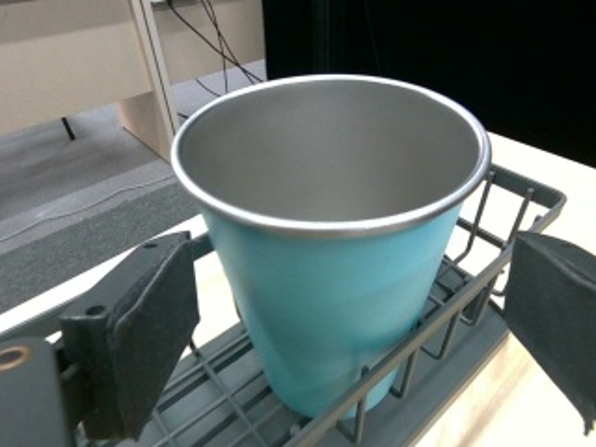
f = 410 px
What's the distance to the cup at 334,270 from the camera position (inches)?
Close to 3.7 in.

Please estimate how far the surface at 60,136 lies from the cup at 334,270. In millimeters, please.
Estimated: 2182 mm.

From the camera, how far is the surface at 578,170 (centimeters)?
38.0 cm, roughly.

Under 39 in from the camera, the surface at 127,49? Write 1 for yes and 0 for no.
0

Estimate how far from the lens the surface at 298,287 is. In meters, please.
Around 0.101 m.

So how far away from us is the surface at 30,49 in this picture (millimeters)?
1192 mm, roughly.

